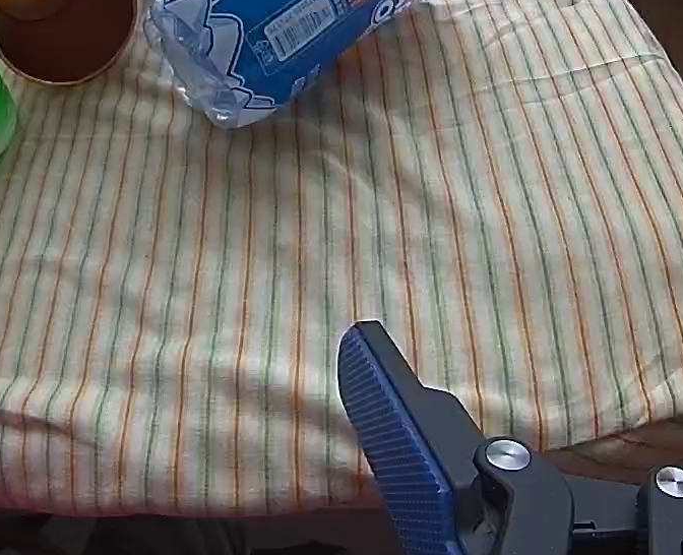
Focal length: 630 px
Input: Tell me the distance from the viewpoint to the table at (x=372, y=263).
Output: 0.210 metres
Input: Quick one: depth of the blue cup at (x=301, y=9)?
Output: 0.207 metres
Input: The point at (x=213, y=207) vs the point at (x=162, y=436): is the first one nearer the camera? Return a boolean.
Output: false
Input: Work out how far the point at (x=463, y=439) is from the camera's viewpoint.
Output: 0.091 metres
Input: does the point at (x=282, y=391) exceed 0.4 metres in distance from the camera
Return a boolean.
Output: false
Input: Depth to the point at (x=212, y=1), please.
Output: 0.196 metres
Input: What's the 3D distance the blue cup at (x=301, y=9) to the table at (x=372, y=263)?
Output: 0.092 metres
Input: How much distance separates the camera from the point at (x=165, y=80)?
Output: 0.268 metres
